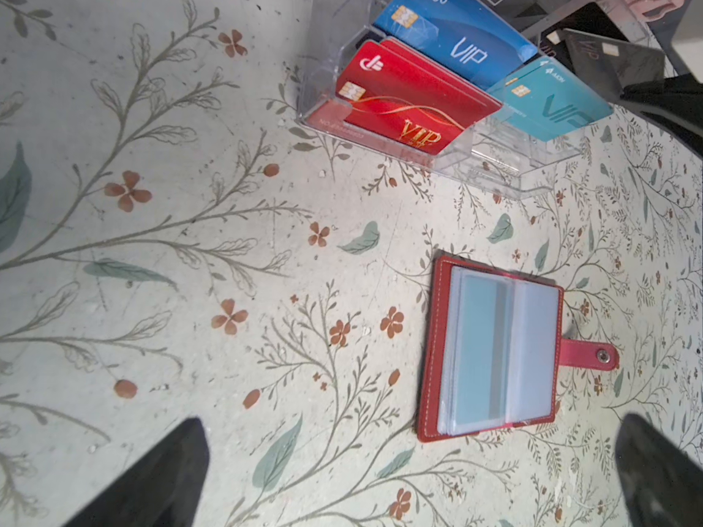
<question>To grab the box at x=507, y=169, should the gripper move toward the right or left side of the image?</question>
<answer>right</answer>
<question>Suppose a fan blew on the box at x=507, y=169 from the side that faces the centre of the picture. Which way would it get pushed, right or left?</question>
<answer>right</answer>
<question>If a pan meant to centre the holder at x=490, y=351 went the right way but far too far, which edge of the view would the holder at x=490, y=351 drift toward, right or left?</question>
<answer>left</answer>
